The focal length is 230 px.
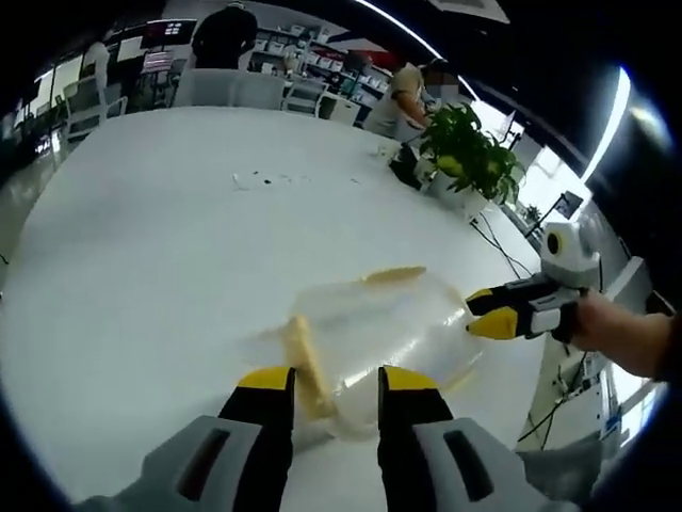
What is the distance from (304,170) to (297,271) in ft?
0.862

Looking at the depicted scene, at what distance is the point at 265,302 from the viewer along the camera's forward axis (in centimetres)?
20.9

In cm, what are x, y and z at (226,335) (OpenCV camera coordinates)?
(-9.6, 6.1, 17.2)

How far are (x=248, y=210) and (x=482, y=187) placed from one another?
2.106ft

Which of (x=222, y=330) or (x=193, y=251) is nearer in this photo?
(x=222, y=330)

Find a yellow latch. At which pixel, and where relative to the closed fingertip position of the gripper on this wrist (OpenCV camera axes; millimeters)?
(307, 363), offset (-14, 4, -9)

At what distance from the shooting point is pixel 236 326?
0.593 feet

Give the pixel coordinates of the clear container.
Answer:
(373, 336)

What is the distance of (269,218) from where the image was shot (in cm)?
28.9

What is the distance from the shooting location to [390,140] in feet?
3.498

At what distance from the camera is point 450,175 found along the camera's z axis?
54.9 cm

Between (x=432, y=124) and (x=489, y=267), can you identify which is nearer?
(x=489, y=267)

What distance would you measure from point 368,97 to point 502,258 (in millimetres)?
5053

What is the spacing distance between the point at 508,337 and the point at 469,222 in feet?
1.968

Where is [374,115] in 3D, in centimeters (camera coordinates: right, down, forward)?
(25.0, -98.7, 124.8)

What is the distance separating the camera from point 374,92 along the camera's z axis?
398.1 centimetres

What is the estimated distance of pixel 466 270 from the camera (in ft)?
1.382

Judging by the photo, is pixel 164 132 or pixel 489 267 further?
pixel 489 267

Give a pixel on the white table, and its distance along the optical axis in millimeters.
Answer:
[160,245], 194 millimeters

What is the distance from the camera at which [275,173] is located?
0.374 metres
